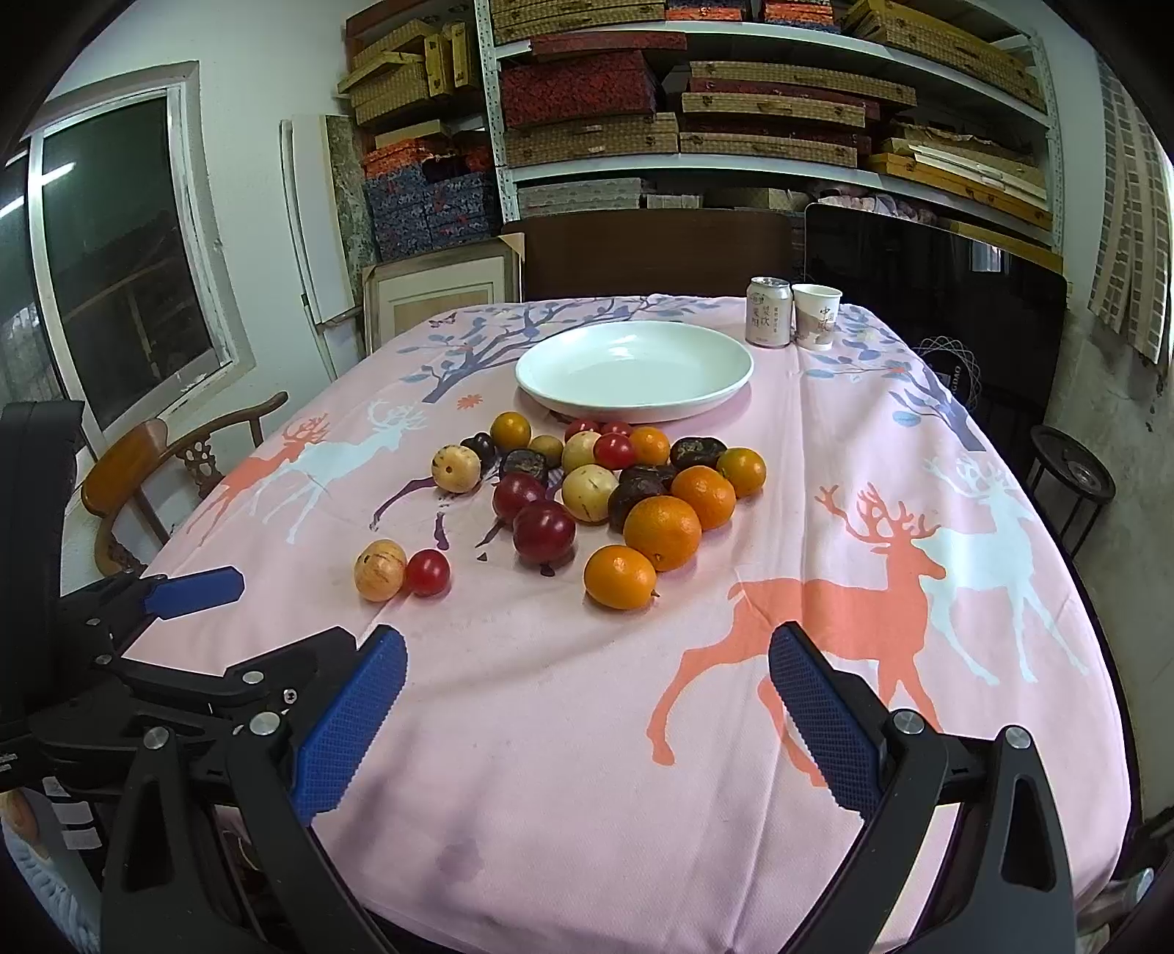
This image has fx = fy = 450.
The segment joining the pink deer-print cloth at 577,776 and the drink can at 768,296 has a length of 57 cm.
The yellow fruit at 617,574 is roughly 4 cm across.
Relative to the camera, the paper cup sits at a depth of 50 cm.
